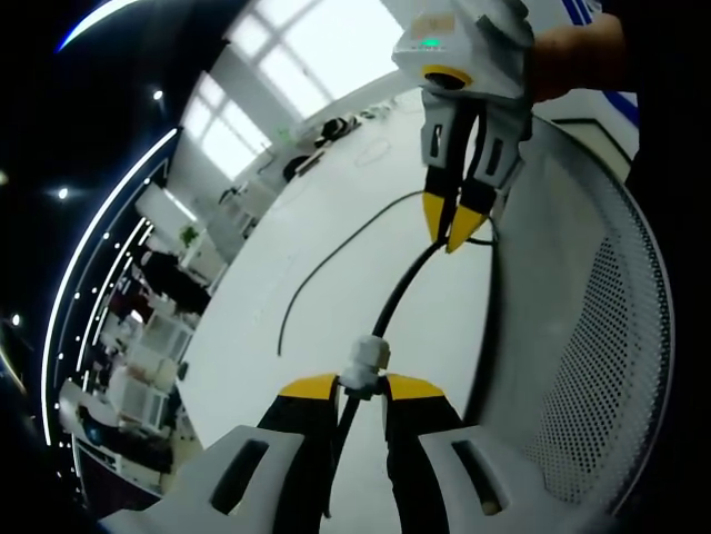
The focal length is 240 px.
Q: How far does point [336, 149] lie from the point of view of this shot (inches)?
A: 50.1 inches
Q: Is a white gland visible?
A: yes
Q: Please determine whether point [209, 375] is closer to the camera than point [538, 333].
A: no
